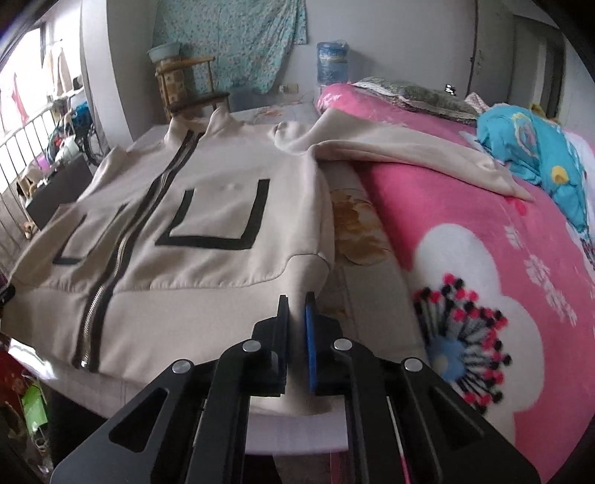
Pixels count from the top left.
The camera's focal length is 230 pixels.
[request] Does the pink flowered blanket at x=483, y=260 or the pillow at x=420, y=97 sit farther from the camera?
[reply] The pillow
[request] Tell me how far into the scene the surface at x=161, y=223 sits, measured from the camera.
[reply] 24.1 centimetres
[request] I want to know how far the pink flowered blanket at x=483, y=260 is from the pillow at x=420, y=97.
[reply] 62.6 centimetres
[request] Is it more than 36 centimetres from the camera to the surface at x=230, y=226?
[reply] No
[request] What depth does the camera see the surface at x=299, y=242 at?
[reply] 17.9 centimetres
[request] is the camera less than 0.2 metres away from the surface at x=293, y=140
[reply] No
